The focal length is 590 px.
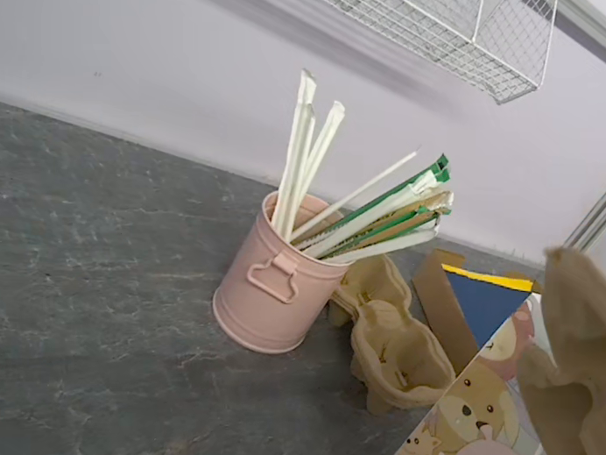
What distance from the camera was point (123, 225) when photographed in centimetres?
65.1

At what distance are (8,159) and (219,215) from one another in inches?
7.18

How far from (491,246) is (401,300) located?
42.7cm

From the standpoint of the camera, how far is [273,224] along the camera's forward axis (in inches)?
23.27

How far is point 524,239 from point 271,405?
65.4 centimetres

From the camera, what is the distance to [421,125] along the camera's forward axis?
85.1 centimetres

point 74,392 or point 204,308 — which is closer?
point 74,392

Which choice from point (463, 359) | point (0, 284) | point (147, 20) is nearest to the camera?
point (0, 284)

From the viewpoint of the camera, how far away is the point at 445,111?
844 mm

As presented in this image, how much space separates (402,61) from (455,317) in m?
0.324

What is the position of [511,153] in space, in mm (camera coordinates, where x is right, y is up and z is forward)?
(331, 114, 912)

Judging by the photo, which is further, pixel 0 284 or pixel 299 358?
pixel 299 358

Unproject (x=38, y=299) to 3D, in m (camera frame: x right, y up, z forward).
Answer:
(-0.186, -0.053, 0.550)

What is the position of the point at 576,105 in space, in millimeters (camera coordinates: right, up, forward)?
(430, 187, 877)

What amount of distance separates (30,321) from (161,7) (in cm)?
33.5

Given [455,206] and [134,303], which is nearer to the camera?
[134,303]

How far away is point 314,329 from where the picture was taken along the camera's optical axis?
65.4cm

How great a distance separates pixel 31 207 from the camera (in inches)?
24.36

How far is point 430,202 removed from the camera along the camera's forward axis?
54.3cm

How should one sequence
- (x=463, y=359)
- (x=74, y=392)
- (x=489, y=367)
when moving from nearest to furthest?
1. (x=489, y=367)
2. (x=74, y=392)
3. (x=463, y=359)

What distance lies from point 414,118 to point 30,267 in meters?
0.483

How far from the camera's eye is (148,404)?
20.29 inches

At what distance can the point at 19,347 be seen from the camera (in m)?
0.514
